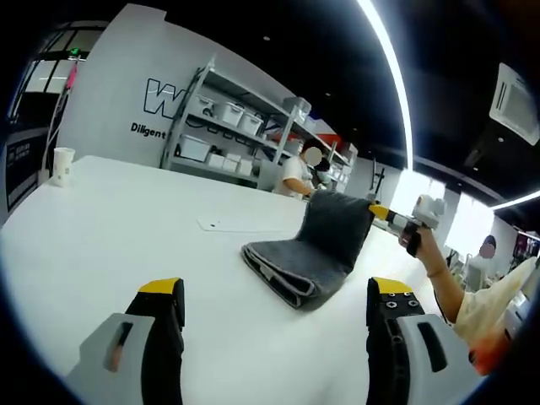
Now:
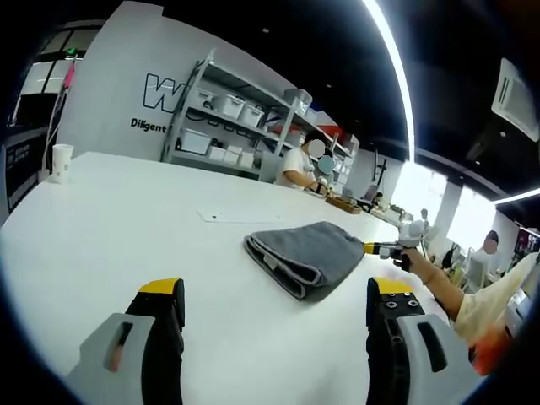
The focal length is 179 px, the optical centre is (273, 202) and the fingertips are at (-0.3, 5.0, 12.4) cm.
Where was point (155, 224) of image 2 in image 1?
[155, 231]
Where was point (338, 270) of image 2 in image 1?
[332, 281]
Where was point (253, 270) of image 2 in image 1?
[250, 279]
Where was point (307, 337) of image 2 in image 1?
[303, 344]
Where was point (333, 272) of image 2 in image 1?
[327, 283]
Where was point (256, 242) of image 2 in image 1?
[252, 253]
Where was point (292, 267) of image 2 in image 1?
[287, 278]
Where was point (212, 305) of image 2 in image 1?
[210, 311]
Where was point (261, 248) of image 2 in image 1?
[257, 259]
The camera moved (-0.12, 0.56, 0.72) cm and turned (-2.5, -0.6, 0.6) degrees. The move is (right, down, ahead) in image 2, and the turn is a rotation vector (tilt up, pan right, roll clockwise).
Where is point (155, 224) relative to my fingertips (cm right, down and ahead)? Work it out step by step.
Same point in image 1: (155, 231)
Lens distortion: too large to triangulate
Estimated depth ≈ 26.9 cm
Right of the camera ≈ -21.0 cm
Down from the camera ≈ 3.9 cm
Offset = (right, down, depth) − fingertips = (-21.0, 3.9, 26.9) − (-0.3, 5.0, 12.4) = (-20.7, -1.1, 14.5) cm
Between the fingers? no
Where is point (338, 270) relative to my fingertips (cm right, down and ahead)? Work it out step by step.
Same point in image 1: (332, 281)
Lens distortion: too large to triangulate
Estimated depth ≈ 27.9 cm
Right of the camera ≈ 11.3 cm
Down from the camera ≈ 11.8 cm
Offset = (right, down, depth) − fingertips = (11.3, 11.8, 27.9) − (-0.3, 5.0, 12.4) = (11.6, 6.8, 15.5) cm
Between the fingers? no
